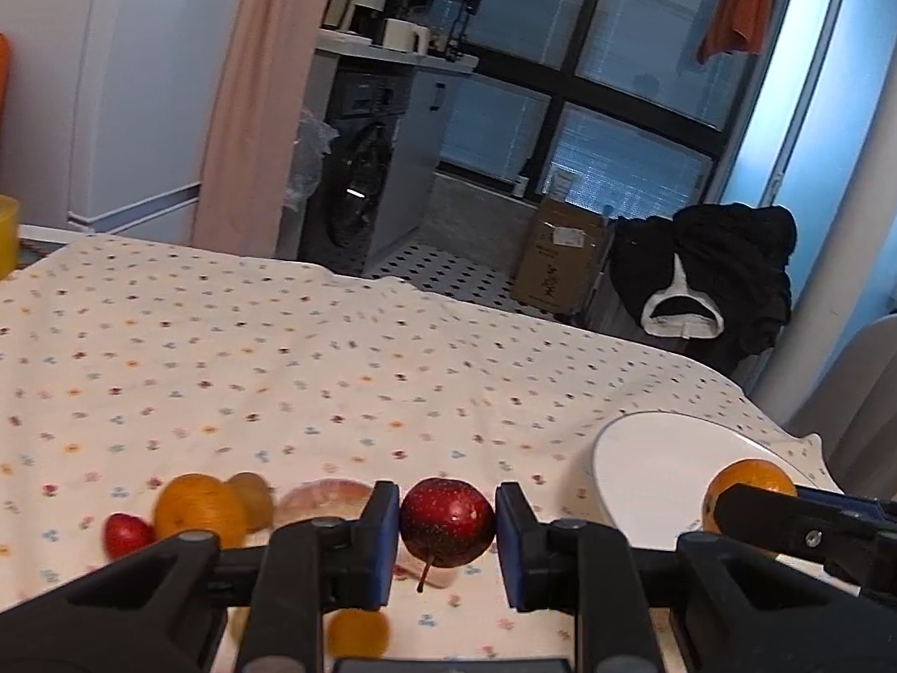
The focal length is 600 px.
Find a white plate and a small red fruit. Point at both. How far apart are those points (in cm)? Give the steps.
White plate: at (656, 464), depth: about 38.0 cm
Small red fruit: at (445, 519), depth: about 13.6 cm
Difference in the image plane: about 14.2 cm
Depth difference = 38.0 - 13.6 = 24.4 cm
Total distance = sqrt(difference in the image plane^2 + depth difference^2) = sqrt(14.2^2 + 24.4^2) = 28.2 cm
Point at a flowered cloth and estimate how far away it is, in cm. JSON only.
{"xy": [122, 366], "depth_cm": 33.4}
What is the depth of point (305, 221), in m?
1.634
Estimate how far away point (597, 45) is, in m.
2.460
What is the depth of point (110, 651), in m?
0.057
